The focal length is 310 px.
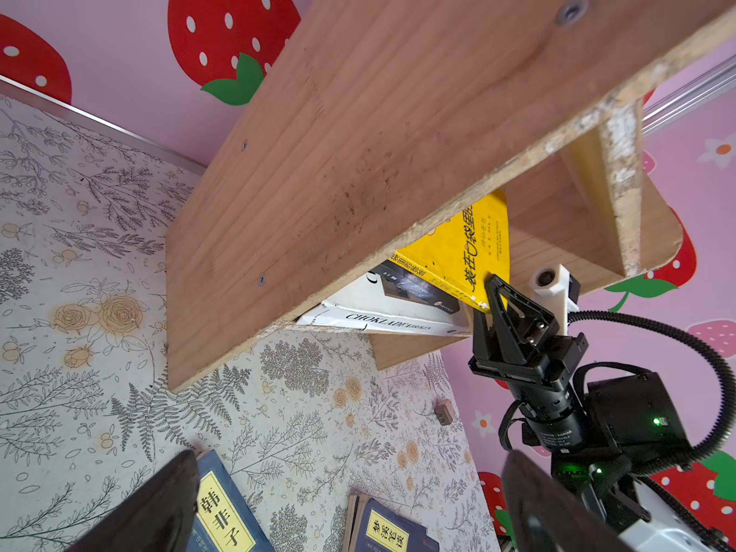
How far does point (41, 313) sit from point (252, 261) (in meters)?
0.229

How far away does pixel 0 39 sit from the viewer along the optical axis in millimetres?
329

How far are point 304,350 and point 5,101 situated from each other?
45.8 centimetres

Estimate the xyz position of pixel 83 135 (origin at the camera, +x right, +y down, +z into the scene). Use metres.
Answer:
(-0.361, -0.167, 0.380)

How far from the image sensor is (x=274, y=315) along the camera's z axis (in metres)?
0.220

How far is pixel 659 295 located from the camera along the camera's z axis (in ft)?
2.134

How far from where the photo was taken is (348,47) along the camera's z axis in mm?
203

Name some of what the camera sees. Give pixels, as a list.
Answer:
- dark book (416, 286)

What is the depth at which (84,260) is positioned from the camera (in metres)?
0.327

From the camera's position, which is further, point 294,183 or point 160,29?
point 160,29

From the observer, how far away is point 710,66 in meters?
0.639

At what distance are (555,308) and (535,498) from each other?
1.018ft

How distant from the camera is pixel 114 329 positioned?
32.1 centimetres

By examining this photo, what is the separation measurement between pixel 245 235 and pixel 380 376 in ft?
1.454

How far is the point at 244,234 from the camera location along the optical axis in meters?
0.264

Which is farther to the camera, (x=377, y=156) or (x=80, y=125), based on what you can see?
(x=80, y=125)

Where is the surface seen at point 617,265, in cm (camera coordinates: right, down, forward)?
(31.4, -1.1, 40.8)

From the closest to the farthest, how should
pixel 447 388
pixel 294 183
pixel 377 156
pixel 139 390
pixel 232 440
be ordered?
pixel 377 156 → pixel 294 183 → pixel 139 390 → pixel 232 440 → pixel 447 388
